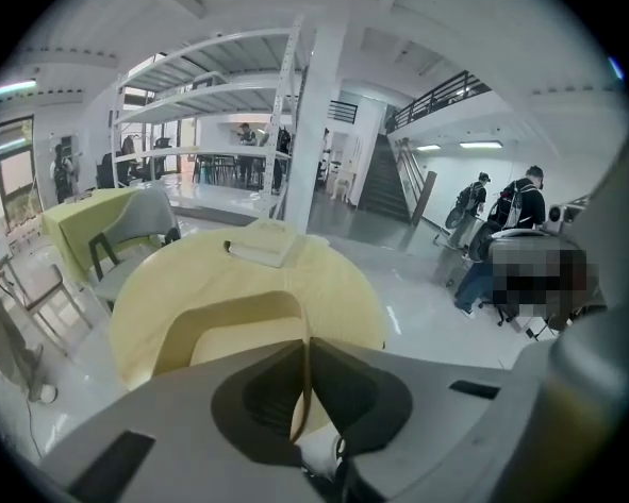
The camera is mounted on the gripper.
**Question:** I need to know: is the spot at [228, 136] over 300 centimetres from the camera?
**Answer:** yes

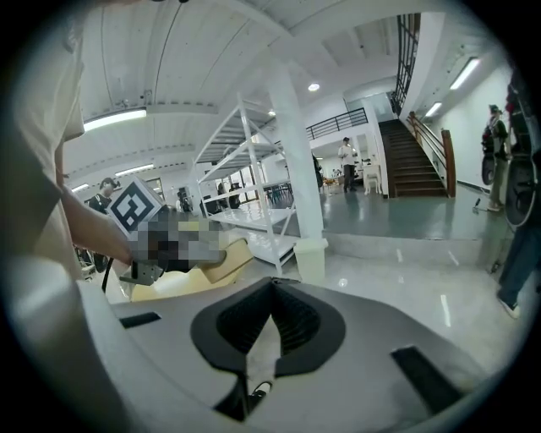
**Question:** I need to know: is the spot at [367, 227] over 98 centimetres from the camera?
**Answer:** yes

